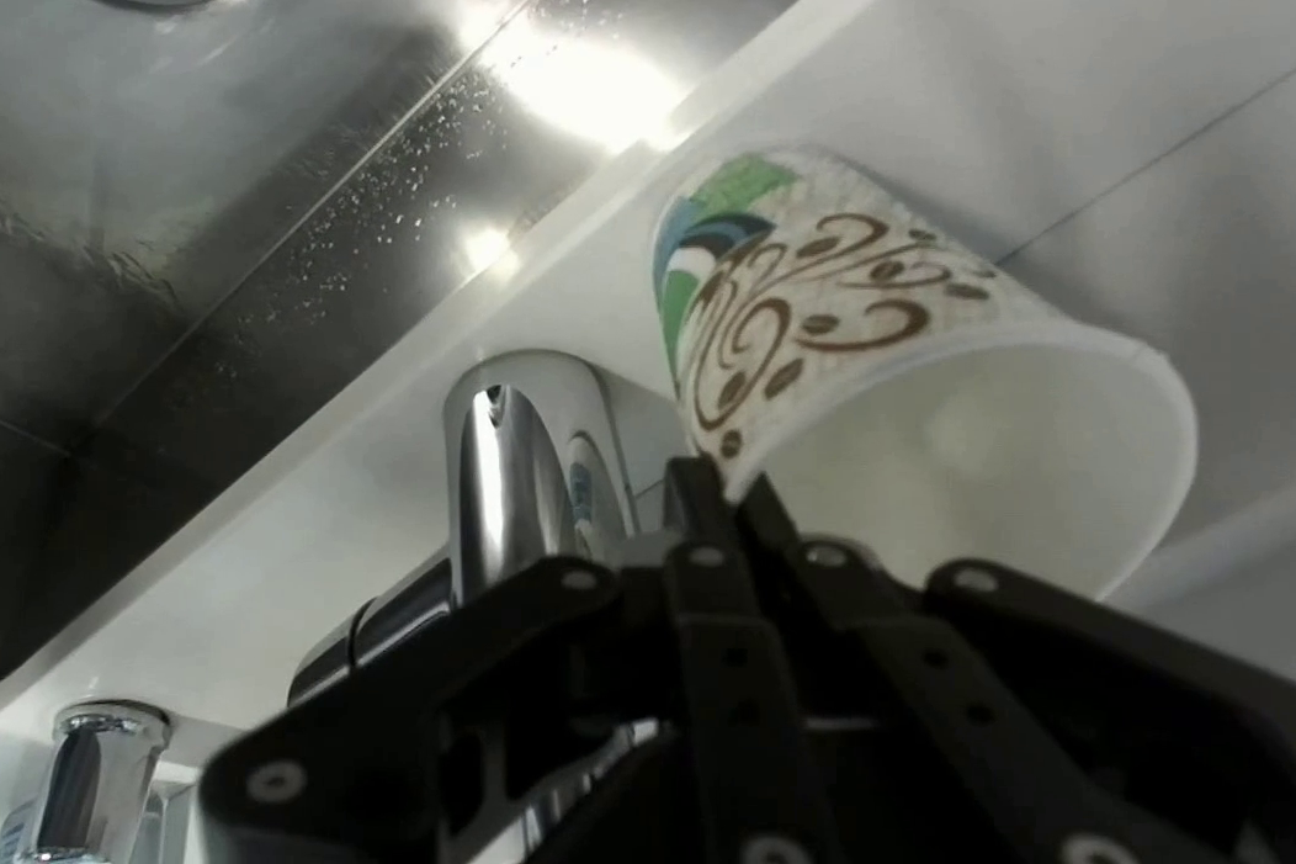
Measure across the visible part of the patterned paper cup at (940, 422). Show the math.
Actual size ≈ 12.4 cm
Opposite edges: (655, 250), (1150, 550)
Apparent size = sqrt((1150 - 655)^2 + (550 - 250)^2) = 579 px
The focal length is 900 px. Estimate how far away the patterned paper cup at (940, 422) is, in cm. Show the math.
Distance = focal length * actual size / apparent size = 900 * 12.4 / 579 = 19.3 cm
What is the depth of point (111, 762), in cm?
36.6
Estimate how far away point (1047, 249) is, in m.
0.265
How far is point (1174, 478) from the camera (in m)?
0.168
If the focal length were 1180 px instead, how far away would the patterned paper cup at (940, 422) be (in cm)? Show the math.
Distance = focal length * actual size / apparent size = 1180 * 12.4 / 579 = 25.3 cm
